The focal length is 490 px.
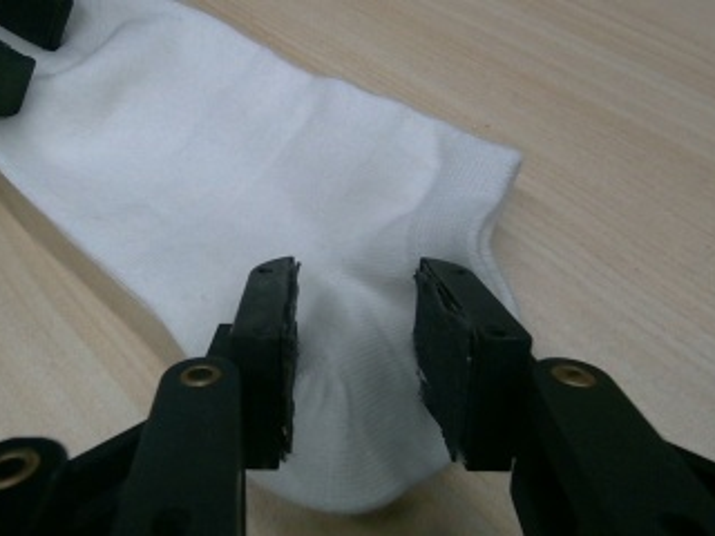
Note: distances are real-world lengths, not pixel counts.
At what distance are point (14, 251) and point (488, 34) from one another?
0.522 feet

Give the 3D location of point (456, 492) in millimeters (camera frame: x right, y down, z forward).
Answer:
(20, 46, 100)

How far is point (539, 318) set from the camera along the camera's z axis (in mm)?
119

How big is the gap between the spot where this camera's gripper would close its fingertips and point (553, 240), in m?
0.055

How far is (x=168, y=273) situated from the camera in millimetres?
106

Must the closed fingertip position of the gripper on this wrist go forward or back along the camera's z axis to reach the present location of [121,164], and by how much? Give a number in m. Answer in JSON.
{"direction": "forward", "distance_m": 0.018}

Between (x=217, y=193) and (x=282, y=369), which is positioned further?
(x=217, y=193)

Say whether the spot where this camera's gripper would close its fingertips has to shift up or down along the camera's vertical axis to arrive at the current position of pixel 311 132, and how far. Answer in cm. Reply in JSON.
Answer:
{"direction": "up", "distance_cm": 4.2}

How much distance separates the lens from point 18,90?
134 mm

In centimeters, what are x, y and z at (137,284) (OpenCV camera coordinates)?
(-5.2, 0.4, 11.0)

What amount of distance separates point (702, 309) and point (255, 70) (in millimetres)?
132

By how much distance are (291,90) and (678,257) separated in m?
0.109

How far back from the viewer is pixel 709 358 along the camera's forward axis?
11.5 centimetres

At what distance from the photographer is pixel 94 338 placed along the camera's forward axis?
11.8 cm

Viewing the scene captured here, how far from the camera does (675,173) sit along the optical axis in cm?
13.6

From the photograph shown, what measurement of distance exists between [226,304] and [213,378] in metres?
0.036

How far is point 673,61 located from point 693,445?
112 mm

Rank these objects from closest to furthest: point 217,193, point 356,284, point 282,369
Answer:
1. point 282,369
2. point 356,284
3. point 217,193

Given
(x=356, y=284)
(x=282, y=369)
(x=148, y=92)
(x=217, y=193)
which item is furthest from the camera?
(x=148, y=92)

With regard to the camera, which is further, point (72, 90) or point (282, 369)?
point (72, 90)

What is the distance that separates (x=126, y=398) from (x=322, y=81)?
98 mm

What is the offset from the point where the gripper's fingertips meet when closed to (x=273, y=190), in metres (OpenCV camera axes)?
(-0.019, -0.025, 0.006)

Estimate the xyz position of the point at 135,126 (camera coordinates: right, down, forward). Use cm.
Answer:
(-6.5, -4.2, 13.7)

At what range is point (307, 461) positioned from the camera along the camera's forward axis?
0.087m

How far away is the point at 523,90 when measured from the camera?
14.9 cm

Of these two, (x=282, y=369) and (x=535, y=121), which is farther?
(x=535, y=121)

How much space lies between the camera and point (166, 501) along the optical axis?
46 millimetres
